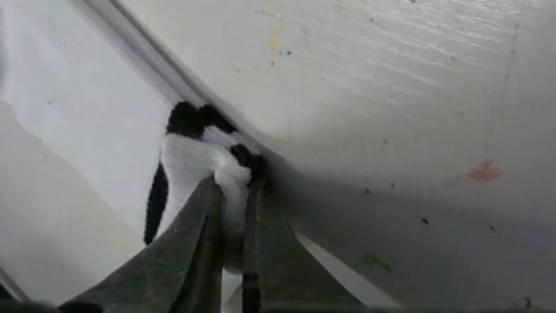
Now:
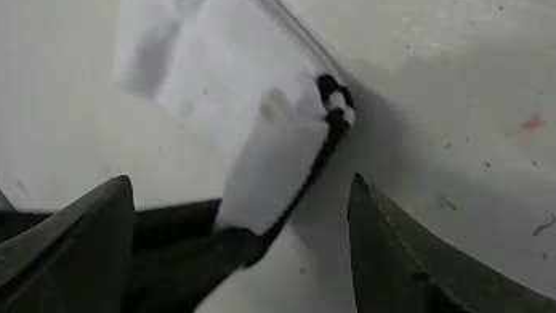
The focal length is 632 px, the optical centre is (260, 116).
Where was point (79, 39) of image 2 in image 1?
out of view
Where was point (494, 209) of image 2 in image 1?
[442, 277]
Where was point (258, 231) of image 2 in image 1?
moved
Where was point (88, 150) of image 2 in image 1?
out of view
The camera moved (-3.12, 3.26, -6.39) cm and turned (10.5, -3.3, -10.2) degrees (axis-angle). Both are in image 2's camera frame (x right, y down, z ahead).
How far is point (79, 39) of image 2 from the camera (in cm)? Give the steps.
Match in image 1: out of view, so can't triangulate
Depth ≈ 37.5 cm
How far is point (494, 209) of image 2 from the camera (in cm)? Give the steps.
Match in image 1: (442, 277)
Lens distortion: small
Without the rotation = (442, 277) rotated by (-10.5, 3.3, 10.2) degrees = (452, 449)
Parallax in y = 449 − 209 = 240 px
Pixels from centre = 449 − 116 = 333 px
Depth = (focal length × move down − pixels from centre × move ahead) ÷ parallax = (632 × 3.26 − 333 × (-6.39)) ÷ 240 = (2060.32 − (-2127.87)) ÷ 240 = 4188.19 ÷ 240 = 17.5 cm
